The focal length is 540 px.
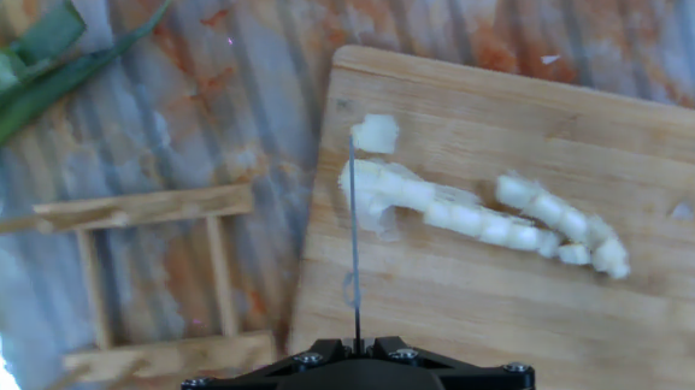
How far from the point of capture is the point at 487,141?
0.395 metres

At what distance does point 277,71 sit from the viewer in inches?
16.05

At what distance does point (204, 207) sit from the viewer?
41.0cm

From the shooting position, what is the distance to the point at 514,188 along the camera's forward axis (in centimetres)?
38.7

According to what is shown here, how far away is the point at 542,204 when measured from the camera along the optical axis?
383mm

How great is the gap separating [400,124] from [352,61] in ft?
0.186

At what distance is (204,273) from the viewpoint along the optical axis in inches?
16.53

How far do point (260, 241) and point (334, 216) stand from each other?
2.37 inches

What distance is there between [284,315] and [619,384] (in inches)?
10.34

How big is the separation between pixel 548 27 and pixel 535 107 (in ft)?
0.210

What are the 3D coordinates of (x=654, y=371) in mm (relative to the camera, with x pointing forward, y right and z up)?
(409, 235, -135)

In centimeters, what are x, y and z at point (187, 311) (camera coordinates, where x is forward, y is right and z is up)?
(42.3, -12.4, -9.0)

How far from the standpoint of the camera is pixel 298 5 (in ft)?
1.327

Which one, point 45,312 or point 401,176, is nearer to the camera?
point 401,176

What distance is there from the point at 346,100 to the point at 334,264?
12.2cm

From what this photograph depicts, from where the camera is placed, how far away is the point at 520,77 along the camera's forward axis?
0.391 m

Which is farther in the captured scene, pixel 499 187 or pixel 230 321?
pixel 230 321

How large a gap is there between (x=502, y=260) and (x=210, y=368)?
23.6 centimetres

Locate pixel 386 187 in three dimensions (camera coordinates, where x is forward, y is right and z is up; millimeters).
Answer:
(384, 27, 6)

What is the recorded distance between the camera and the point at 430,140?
0.395 m
